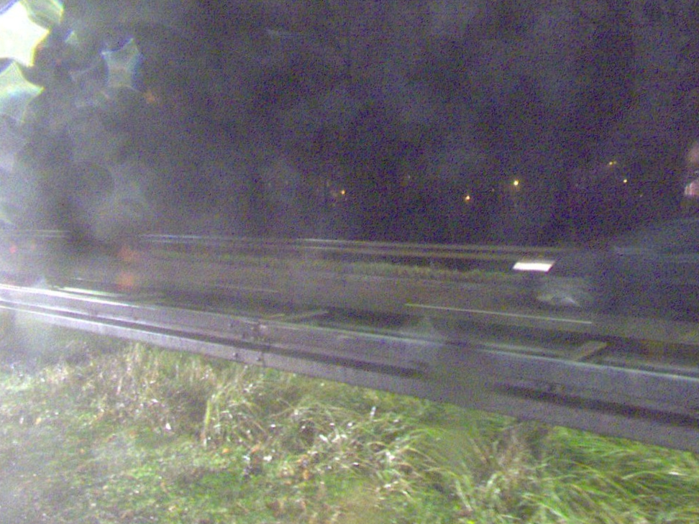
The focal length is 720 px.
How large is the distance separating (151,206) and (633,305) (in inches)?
1070

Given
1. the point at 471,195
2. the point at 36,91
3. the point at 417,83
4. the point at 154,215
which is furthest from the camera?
the point at 36,91

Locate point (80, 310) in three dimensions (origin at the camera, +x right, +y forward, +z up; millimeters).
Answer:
(-2195, 5862, -379)

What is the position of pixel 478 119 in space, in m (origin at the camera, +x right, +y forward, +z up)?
(6.06, 33.41, 6.52)

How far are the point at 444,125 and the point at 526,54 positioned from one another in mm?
9063

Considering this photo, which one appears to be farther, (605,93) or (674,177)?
(605,93)

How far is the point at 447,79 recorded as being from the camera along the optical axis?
33.0 m

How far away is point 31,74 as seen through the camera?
226 feet

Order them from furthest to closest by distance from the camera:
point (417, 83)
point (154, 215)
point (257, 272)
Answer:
point (417, 83), point (154, 215), point (257, 272)

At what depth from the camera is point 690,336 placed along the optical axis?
9651 millimetres

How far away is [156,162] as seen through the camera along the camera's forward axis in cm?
3337

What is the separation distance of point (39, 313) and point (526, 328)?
5.56 metres

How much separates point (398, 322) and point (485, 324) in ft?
3.74

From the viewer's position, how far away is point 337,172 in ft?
156

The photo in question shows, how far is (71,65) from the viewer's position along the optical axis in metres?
72.0

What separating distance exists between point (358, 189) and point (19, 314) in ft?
123

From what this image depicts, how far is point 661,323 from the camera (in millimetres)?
9641

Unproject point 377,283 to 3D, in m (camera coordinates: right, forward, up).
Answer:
(0.66, 16.72, -0.47)

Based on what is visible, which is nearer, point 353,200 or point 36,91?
point 353,200

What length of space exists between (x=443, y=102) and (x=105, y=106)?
3648cm

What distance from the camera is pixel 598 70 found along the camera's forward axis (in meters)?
26.0

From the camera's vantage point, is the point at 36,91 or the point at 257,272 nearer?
the point at 257,272

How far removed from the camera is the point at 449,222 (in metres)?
37.3
